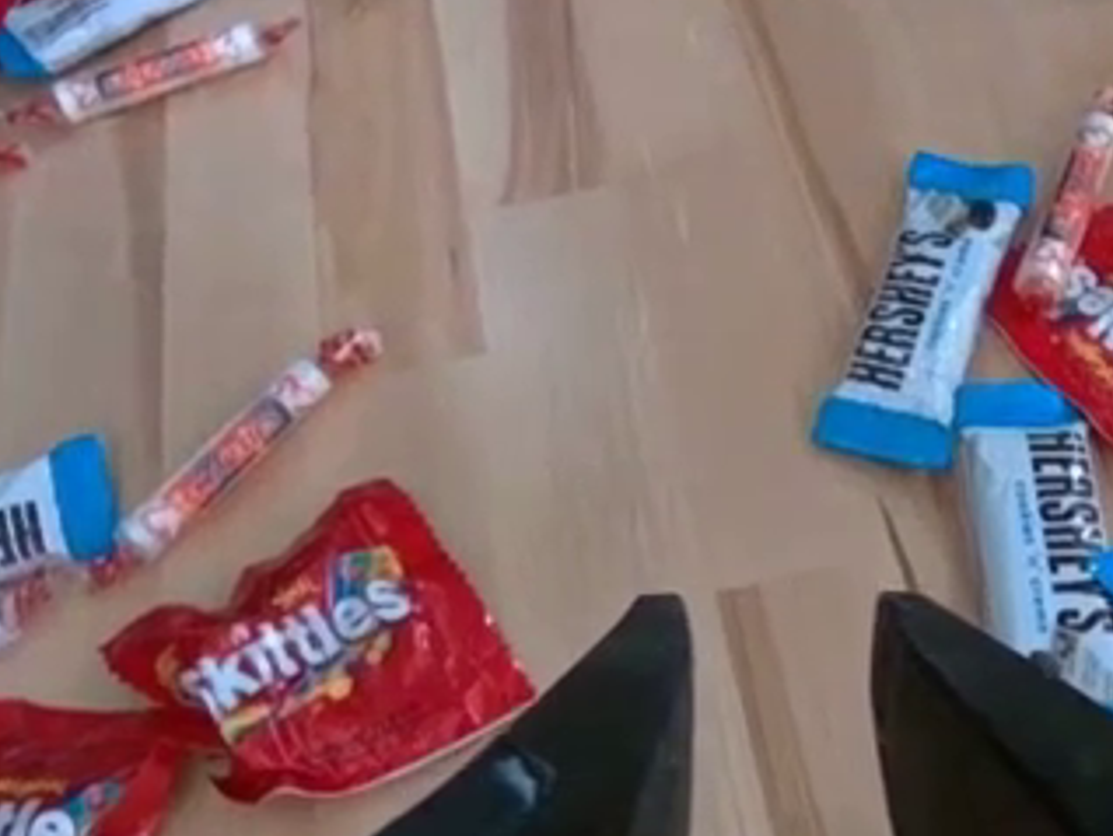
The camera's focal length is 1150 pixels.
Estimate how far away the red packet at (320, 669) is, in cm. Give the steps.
Physical size ≈ 6.1 cm
Edges: (223, 729), (467, 579)
Size in pixels = √((467 − 223)² + (729 − 579)²) = 286 px
Distance = focal length × physical size / size in pixels = 1150 × 6.1 / 286 = 24.5 cm
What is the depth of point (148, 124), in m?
0.349
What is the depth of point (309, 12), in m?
0.368
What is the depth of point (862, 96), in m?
0.337
